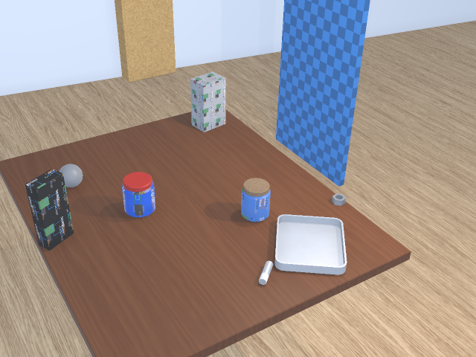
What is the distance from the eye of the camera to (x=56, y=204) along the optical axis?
1.385 meters

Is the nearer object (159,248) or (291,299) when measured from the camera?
(291,299)

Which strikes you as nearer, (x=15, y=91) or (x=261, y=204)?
(x=261, y=204)

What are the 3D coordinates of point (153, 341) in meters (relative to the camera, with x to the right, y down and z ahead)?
(-0.174, 0.335, 1.187)

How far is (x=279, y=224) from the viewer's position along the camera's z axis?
151.0cm

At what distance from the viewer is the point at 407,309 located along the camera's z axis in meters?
2.185

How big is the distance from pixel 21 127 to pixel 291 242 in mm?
2360

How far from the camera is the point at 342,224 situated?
148.5 centimetres

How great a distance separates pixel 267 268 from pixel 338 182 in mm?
1577

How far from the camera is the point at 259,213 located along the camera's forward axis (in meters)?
1.503

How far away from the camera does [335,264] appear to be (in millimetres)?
1386

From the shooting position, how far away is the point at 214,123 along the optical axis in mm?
1938

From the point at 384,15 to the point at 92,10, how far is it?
91.64 inches

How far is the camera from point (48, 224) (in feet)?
4.535

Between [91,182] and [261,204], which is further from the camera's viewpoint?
[91,182]

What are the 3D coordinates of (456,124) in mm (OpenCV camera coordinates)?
(1302, -322, 3434)

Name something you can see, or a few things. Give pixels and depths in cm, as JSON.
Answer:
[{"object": "box", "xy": [50, 208], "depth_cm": 137.0}, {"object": "tray", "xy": [310, 245], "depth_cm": 144.4}]

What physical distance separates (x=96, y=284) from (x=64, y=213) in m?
0.212
